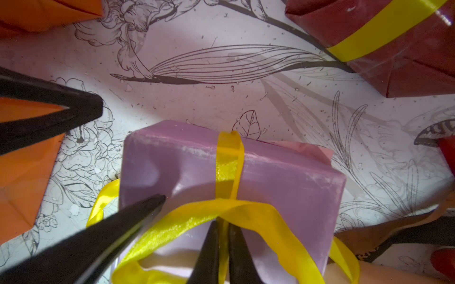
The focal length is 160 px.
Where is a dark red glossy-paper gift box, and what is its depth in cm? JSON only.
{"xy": [410, 68], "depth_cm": 11.5}
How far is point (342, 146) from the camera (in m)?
0.17
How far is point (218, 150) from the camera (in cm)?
9.1
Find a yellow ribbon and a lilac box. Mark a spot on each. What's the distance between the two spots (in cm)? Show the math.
Yellow ribbon: pixel (403, 13), depth: about 9.5 cm
Lilac box: pixel (169, 151), depth: about 9.3 cm
Gap in the image plane: about 15.8 cm
Depth gap = 9.5 - 9.3 = 0.2 cm
Straight-line distance = sqrt(gap in the image plane^2 + depth gap^2) = sqrt(15.8^2 + 0.2^2) = 15.8 cm
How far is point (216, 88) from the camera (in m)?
0.17
